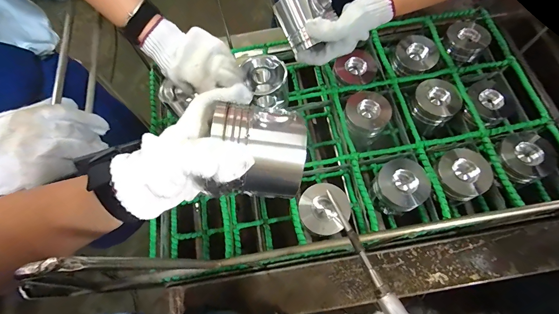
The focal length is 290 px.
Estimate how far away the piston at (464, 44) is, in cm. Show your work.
Endpoints: (481, 25), (452, 59)
Real size ≈ 10.4 cm
Apparent size = sqrt((481 - 452)^2 + (59 - 25)^2) = 45 px
Depth = focal length * real size / apparent size = 290 * 10.4 / 45 = 67.0 cm
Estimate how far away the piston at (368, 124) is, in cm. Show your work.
Endpoints: (363, 91), (363, 150)
Real size ≈ 13.0 cm
Apparent size = 150 - 91 = 59 px
Depth = focal length * real size / apparent size = 290 * 13.0 / 59 = 63.9 cm
